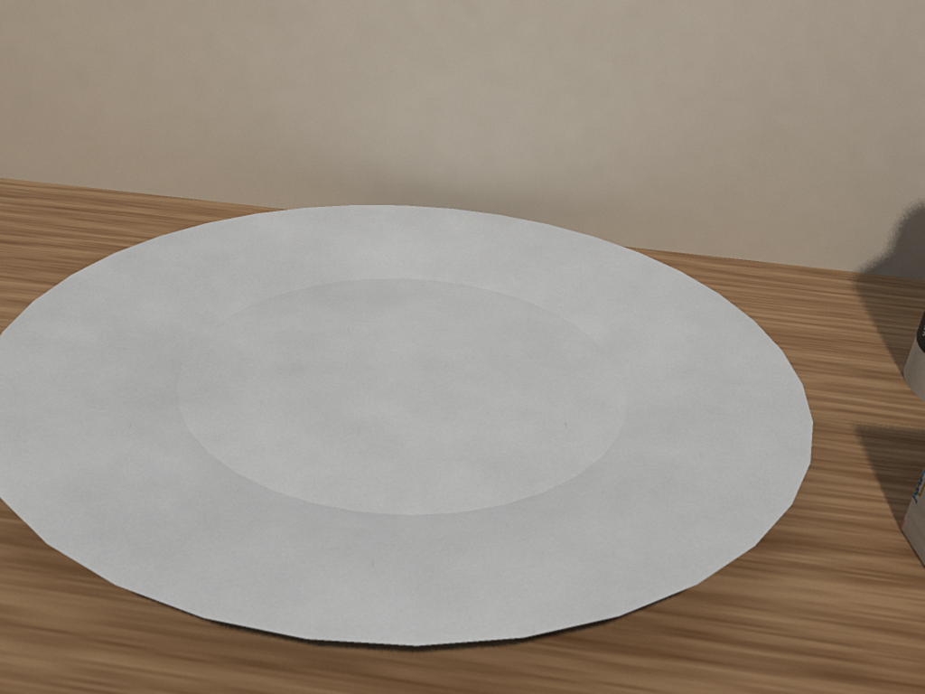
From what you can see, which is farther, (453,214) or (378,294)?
(453,214)

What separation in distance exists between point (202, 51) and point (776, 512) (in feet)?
1.037

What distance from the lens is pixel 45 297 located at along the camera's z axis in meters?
0.301

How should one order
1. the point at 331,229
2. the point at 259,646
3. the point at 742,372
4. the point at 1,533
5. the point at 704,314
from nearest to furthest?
the point at 259,646, the point at 1,533, the point at 742,372, the point at 704,314, the point at 331,229

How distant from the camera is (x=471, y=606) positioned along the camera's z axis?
192mm

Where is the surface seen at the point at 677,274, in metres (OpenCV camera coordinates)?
(0.086, -0.029, 0.353)

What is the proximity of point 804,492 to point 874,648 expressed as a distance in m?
0.059

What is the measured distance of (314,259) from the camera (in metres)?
0.360

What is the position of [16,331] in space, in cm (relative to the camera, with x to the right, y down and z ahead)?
(-14.1, -0.5, 28.0)

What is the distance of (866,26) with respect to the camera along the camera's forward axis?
0.358 meters

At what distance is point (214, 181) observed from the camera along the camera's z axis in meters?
0.428

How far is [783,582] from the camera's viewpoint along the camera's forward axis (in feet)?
0.738

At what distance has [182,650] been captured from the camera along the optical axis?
0.636 ft

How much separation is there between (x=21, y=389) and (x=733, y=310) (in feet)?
0.787

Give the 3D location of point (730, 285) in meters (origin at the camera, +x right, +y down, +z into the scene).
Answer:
(0.117, -0.027, 0.385)

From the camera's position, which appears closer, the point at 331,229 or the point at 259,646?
the point at 259,646

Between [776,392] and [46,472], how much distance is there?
21.2 cm

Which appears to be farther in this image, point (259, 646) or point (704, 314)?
point (704, 314)

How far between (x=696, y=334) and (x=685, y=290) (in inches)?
1.27

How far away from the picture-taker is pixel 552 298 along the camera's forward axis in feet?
1.142

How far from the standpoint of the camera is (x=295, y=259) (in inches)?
14.07

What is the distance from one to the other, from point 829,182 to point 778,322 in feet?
0.259

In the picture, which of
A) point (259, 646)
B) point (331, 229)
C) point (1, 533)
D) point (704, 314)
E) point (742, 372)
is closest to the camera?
point (259, 646)
